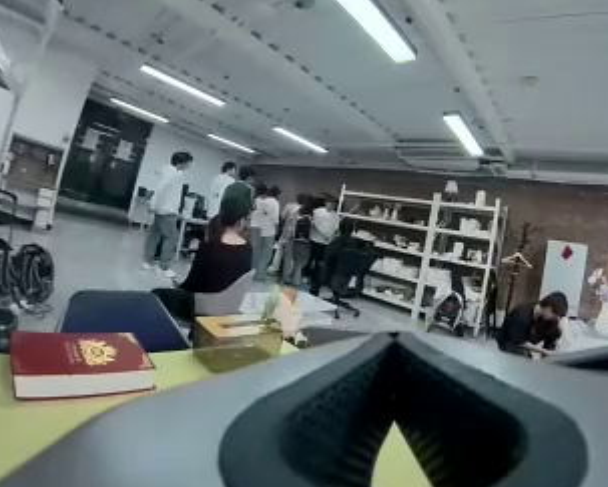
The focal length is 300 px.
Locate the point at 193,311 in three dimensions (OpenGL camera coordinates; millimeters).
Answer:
(-625, -389, -1767)

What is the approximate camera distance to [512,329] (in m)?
2.579

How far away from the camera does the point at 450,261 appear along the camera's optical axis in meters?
4.323

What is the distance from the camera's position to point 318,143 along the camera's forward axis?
539.0 centimetres

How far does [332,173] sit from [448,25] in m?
4.309

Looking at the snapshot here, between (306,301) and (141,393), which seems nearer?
(141,393)

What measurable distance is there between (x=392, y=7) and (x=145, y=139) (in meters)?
5.164

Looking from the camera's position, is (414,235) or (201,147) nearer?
(414,235)

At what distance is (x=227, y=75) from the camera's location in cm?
401.1

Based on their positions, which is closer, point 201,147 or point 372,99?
point 372,99

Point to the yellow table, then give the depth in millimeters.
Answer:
[400, 467], 476 millimeters

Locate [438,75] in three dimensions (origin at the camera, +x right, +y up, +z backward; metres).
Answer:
(1.324, 1.724, -2.578)

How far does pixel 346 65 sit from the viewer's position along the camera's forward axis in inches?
116.69

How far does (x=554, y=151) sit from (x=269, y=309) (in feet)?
14.980

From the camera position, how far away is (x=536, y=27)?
4.699ft

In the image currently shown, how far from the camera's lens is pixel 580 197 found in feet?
10.741

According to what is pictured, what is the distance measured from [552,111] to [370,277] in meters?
3.938

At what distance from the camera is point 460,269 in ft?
14.253
